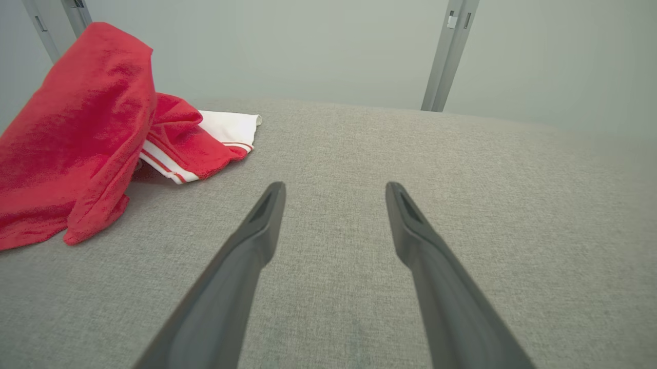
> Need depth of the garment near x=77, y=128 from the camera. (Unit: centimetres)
About 19.8 centimetres.
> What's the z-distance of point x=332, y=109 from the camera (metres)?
About 0.414 metres.
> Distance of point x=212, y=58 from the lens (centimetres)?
About 71.7 centimetres.
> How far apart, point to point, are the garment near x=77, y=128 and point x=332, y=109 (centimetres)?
About 31.3 centimetres.
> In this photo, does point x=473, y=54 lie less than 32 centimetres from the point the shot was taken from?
No.
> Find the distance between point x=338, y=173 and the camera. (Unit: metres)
About 0.267 metres.
